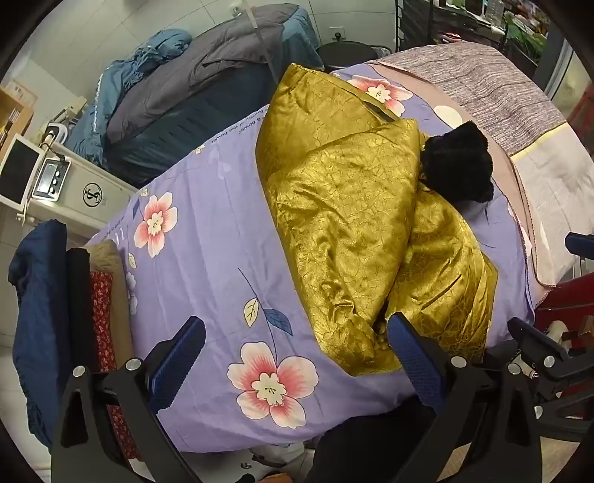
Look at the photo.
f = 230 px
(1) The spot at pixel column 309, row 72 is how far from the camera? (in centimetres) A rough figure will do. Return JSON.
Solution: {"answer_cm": 36}
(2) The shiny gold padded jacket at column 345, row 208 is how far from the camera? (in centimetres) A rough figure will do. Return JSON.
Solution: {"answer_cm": 30}
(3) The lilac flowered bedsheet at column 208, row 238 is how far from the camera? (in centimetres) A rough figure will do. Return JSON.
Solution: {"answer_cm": 43}
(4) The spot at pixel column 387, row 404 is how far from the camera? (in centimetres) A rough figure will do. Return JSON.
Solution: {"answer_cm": 30}
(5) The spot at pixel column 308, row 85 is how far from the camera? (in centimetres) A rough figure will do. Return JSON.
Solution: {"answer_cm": 37}
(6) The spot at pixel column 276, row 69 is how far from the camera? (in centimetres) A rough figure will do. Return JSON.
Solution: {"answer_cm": 66}
